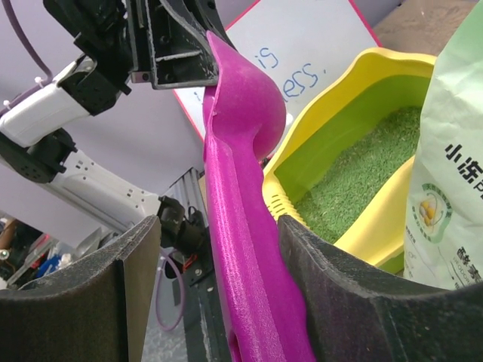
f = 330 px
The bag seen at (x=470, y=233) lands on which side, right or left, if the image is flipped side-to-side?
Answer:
left
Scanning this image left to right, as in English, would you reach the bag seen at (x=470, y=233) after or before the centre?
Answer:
after
